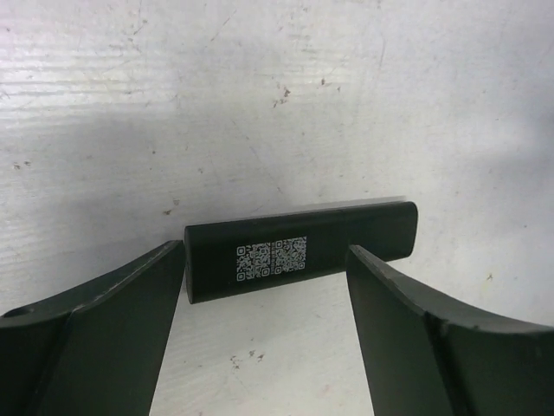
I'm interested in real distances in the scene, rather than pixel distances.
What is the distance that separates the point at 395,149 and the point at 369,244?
0.211ft

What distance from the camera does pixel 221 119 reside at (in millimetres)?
163

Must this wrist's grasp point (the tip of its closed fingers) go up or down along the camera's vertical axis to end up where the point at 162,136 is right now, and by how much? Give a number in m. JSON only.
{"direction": "up", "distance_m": 0.051}

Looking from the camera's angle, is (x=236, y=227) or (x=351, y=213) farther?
(x=351, y=213)

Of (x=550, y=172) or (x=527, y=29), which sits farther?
(x=550, y=172)

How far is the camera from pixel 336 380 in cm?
24.4

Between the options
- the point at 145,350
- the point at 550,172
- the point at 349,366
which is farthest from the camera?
the point at 550,172

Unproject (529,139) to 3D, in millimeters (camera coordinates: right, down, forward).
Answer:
(218, -62, 288)

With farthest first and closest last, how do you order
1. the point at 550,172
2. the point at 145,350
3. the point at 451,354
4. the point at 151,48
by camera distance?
1. the point at 550,172
2. the point at 151,48
3. the point at 145,350
4. the point at 451,354

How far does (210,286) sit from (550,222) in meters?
0.356

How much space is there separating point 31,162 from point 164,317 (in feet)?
0.264

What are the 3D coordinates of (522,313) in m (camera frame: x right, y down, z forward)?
(0.261, 0.107, 0.355)

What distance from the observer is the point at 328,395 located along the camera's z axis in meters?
0.244

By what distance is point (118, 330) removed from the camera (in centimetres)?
9.1

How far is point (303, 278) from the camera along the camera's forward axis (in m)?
0.192

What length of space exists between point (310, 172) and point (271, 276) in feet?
0.203

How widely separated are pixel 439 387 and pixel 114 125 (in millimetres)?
145

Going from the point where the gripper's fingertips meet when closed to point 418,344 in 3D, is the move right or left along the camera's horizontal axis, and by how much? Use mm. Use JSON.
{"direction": "right", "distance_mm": 36}

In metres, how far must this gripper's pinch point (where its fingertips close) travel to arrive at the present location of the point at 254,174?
0.047

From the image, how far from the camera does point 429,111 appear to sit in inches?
8.89

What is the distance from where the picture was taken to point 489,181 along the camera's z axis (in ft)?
0.903

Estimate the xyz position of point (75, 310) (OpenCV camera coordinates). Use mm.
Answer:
(-45, 22, 76)

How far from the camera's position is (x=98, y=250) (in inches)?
5.94

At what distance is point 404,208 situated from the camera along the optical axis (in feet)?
0.724

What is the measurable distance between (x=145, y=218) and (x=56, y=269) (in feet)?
0.138

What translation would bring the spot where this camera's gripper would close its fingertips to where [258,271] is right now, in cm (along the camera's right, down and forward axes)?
(-0.4, 1.4, 2.7)

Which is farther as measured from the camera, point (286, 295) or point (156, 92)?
point (286, 295)
